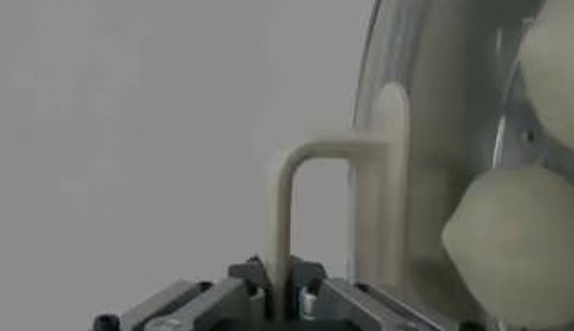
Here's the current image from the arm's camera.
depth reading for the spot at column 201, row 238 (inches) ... 21
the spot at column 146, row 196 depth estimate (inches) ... 21
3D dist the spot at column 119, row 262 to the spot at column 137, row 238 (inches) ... 1
